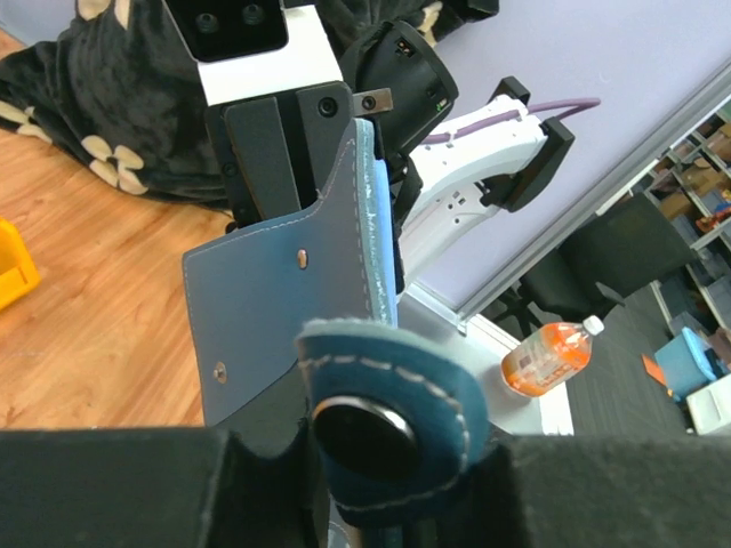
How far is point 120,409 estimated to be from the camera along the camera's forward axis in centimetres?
51.8

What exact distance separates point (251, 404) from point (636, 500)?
72mm

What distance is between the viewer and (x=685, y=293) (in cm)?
469.2

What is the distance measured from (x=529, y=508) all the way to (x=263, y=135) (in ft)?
0.60

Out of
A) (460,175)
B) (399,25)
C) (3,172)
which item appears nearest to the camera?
(399,25)

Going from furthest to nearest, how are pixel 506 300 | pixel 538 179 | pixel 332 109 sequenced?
1. pixel 506 300
2. pixel 538 179
3. pixel 332 109

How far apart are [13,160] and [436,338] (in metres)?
0.71

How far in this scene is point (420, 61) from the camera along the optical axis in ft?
0.91

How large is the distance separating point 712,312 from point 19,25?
5.11 meters

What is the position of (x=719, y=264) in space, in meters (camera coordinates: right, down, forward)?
(3.354, -0.093, 4.596)

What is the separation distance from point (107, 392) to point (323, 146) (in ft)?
1.48

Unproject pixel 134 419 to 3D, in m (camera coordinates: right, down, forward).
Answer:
(-0.244, 0.154, 0.519)

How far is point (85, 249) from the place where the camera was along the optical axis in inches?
24.36

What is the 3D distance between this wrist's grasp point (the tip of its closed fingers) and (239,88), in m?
0.12

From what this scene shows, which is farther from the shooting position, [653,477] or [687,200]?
[687,200]

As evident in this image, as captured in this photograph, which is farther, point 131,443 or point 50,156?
point 50,156

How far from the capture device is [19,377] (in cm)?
48.3

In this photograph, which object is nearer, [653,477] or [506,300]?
[653,477]

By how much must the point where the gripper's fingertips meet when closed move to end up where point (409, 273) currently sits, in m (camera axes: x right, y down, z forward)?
(0.052, -0.021, 0.448)

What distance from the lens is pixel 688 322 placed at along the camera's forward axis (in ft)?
14.20

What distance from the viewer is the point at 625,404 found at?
10.043 feet

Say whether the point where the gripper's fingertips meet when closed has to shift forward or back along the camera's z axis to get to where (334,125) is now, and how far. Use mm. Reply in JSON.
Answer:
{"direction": "forward", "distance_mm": 46}

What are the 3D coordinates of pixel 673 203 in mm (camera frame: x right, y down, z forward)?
(3427, -783, 5416)

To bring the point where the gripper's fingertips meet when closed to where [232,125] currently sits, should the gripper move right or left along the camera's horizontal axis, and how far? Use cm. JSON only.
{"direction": "left", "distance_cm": 5.3}

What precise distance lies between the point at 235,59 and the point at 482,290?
0.83 metres

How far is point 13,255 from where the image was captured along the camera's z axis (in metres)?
0.50

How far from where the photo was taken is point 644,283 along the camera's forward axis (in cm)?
230.7
